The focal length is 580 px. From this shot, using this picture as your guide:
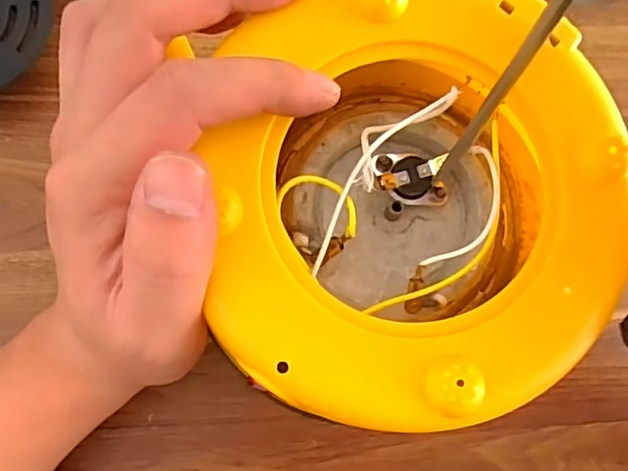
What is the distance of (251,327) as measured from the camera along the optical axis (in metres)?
0.175

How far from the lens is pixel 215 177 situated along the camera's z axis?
17.7cm

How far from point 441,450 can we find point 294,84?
7.72 inches

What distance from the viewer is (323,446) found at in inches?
10.98

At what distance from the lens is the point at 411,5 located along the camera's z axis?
0.197 m

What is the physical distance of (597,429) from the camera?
289 mm

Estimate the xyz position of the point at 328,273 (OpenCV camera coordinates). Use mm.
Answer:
(6, 14, 215)

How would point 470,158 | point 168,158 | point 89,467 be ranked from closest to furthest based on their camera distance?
1. point 168,158
2. point 470,158
3. point 89,467

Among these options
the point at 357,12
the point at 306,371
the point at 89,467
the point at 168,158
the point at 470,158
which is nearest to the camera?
the point at 168,158

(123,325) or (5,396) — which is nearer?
(123,325)

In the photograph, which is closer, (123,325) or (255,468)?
(123,325)

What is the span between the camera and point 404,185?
0.215m

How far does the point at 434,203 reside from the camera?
0.729 feet

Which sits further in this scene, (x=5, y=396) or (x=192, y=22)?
(x=5, y=396)

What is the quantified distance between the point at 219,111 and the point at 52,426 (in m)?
0.134

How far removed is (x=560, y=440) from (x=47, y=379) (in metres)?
0.241

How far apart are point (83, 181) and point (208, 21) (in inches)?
2.47

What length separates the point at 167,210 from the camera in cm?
15.5

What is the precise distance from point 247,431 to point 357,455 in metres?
0.056

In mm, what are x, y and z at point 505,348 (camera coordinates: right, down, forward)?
(60, 35, 176)

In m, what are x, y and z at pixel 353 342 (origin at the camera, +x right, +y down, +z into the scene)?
(0.012, 0.033, 0.175)

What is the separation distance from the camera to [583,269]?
0.598 feet

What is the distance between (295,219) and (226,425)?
0.123 meters
